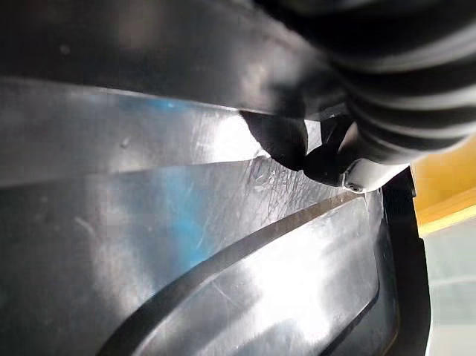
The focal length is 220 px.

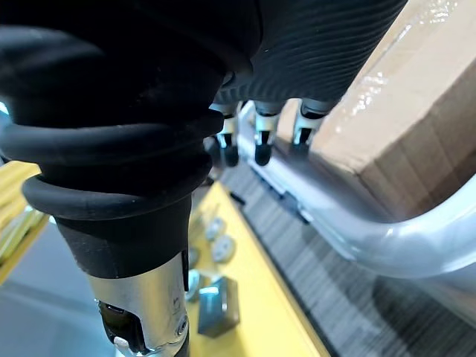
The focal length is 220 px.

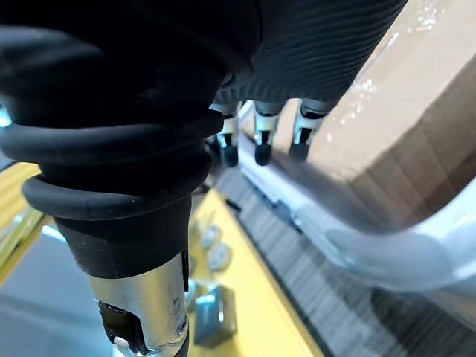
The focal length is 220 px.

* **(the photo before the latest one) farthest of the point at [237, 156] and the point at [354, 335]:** point at [354, 335]
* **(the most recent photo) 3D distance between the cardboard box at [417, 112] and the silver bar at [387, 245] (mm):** 88
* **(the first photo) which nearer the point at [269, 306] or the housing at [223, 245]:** housing at [223, 245]
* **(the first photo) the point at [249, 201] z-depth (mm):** 101
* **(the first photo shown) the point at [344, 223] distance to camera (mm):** 147
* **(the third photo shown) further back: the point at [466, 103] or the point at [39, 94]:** point at [466, 103]
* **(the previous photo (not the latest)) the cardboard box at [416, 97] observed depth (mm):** 153
